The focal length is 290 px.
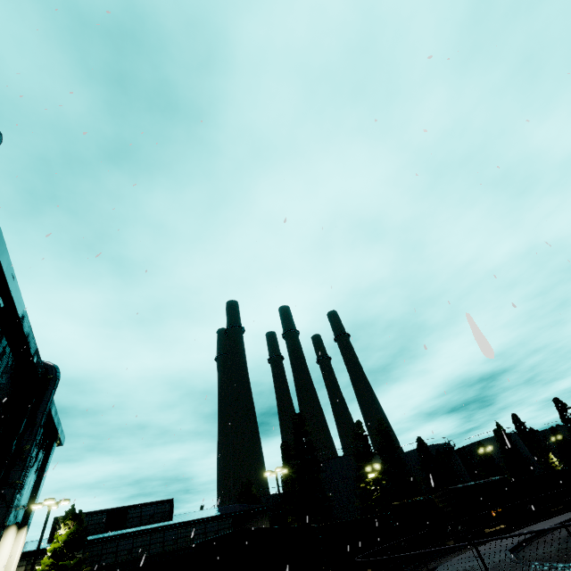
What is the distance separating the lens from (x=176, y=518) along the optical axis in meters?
32.4

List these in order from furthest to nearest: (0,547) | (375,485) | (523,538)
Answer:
(375,485), (523,538), (0,547)

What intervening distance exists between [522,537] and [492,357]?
38.5 m

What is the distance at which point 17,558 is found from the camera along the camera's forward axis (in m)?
21.3

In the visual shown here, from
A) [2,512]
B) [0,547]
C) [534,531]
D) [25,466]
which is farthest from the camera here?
[0,547]

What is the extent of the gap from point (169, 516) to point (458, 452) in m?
65.4

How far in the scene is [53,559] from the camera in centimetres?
2150

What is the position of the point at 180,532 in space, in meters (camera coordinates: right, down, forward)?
(-10.28, 24.19, 28.00)

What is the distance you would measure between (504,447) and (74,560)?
69933mm

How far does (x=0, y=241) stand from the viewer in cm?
1303

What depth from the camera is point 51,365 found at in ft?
68.2

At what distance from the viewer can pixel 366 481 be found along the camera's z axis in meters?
39.8

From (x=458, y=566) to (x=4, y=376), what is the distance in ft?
106

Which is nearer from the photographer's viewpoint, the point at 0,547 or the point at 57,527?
the point at 0,547

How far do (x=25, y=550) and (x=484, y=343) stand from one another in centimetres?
4011

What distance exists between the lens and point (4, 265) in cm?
1357

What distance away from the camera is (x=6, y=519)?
1507cm

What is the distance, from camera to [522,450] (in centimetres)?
6359

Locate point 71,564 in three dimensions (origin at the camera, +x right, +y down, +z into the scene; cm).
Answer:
(-1635, 2133, 2184)

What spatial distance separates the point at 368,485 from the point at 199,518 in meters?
22.8

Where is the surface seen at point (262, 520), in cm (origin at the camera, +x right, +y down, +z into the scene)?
(-246, 2541, 3086)

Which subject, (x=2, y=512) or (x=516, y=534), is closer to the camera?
(x=516, y=534)

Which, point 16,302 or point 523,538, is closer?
point 16,302
